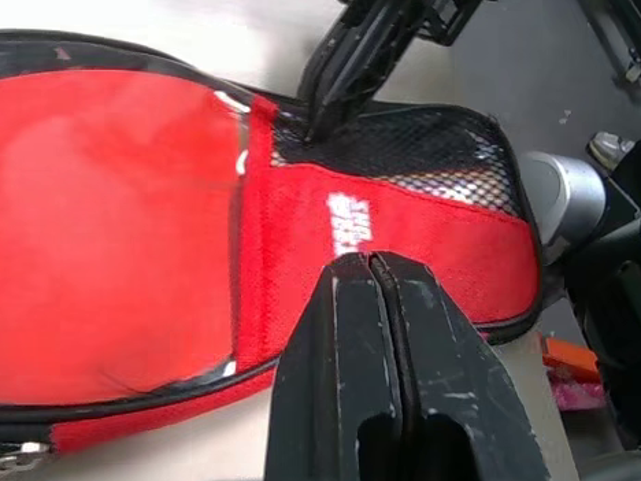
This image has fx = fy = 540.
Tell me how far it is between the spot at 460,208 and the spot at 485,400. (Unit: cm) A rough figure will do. approximately 19 centimetres
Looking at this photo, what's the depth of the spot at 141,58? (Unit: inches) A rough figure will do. approximately 9 inches
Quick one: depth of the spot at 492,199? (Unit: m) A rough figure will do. approximately 0.25 metres
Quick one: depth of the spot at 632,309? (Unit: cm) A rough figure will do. approximately 32 centimetres
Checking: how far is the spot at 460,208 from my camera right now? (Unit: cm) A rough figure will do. approximately 24 centimetres
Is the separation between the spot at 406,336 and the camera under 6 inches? yep
